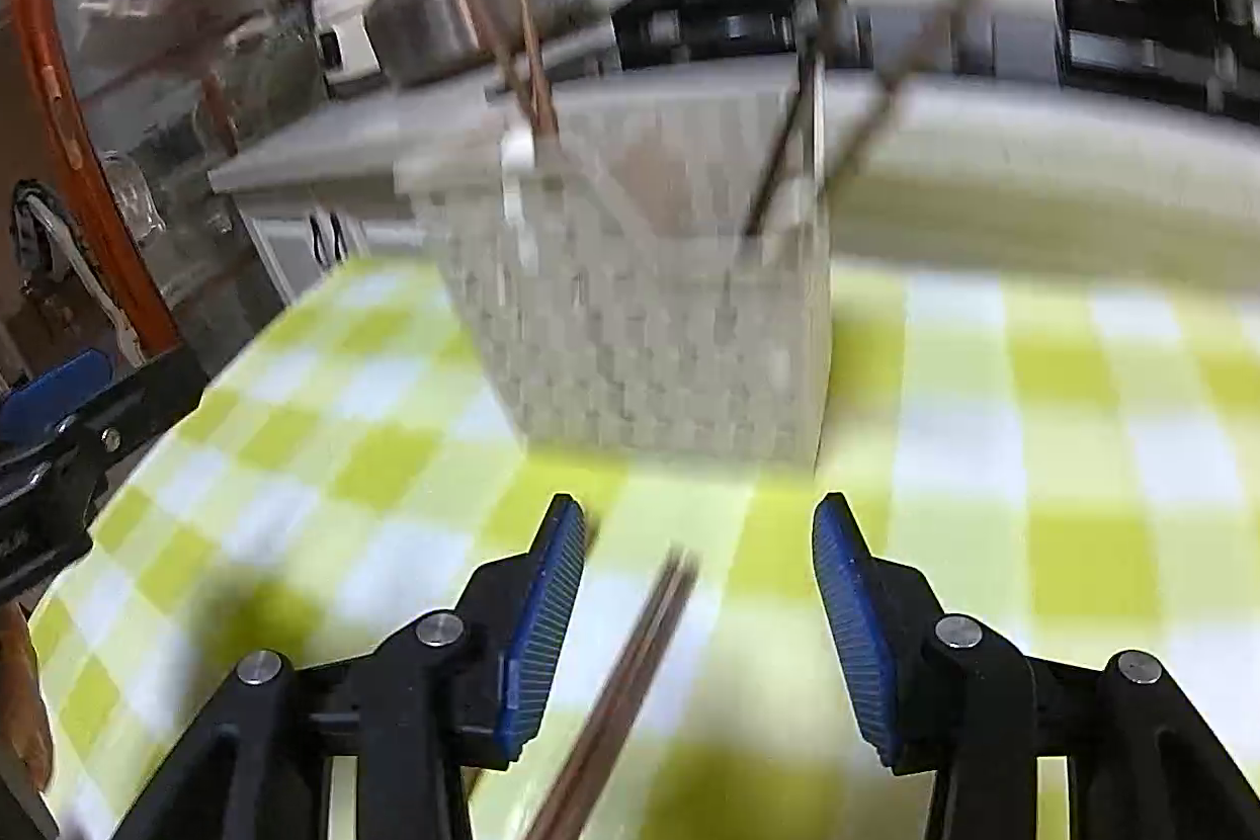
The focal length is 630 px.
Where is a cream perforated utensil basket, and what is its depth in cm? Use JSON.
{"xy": [620, 315], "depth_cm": 22.0}
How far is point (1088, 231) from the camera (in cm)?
31.8
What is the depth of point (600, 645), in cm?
21.0
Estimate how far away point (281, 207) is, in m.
0.814
